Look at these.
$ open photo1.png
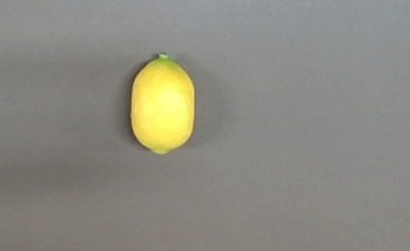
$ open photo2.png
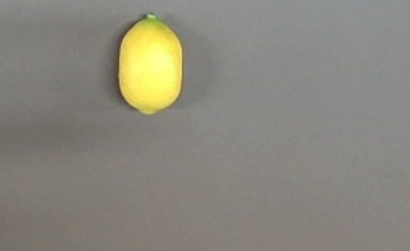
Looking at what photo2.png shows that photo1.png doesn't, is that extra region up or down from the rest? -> Down
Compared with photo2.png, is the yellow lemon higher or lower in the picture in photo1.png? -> Lower
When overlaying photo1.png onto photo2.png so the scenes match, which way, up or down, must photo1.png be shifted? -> Up
